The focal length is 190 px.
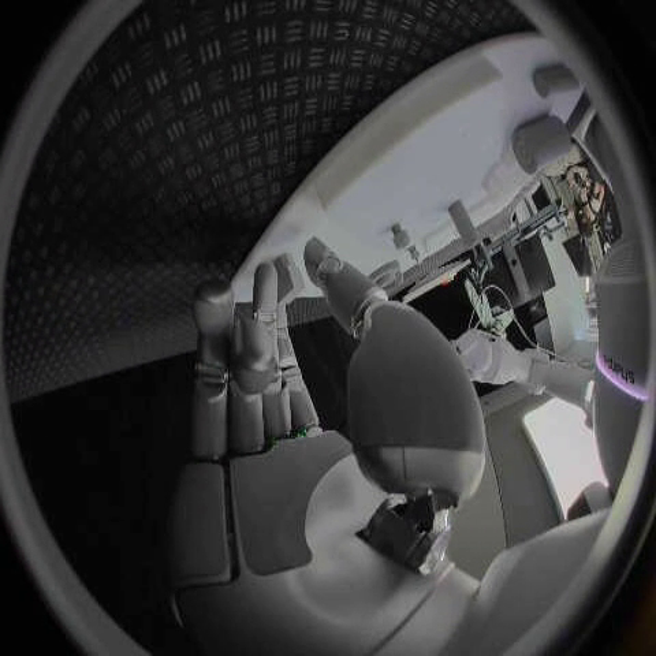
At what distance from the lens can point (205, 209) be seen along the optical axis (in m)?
0.071

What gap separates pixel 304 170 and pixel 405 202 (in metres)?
0.070

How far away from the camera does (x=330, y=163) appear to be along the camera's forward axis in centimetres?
7.6

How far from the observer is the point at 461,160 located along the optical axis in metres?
0.079

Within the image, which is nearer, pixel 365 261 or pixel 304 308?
pixel 365 261

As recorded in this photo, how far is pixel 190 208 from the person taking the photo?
0.215ft

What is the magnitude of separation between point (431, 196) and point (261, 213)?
0.385 feet

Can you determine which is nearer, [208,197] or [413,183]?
[208,197]

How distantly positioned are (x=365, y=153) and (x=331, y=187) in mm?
21

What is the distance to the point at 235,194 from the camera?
74 millimetres

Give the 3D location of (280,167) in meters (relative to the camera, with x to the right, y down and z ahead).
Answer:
(-0.020, -0.061, 0.074)

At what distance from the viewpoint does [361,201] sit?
0.088m

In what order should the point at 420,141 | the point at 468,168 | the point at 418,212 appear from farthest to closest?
the point at 418,212, the point at 468,168, the point at 420,141

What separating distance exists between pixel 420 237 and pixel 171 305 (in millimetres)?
279

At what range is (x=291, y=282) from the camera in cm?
12.0

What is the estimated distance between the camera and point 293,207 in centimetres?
9.3

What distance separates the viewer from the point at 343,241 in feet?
0.487

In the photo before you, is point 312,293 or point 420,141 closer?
point 420,141

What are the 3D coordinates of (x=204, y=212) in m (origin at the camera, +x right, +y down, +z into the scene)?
(-0.059, -0.045, 0.072)

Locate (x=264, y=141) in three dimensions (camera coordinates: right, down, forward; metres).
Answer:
(-0.024, -0.061, 0.059)

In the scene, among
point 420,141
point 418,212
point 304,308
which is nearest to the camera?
point 420,141

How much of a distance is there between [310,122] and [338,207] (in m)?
0.036

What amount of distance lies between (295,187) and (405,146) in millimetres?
58
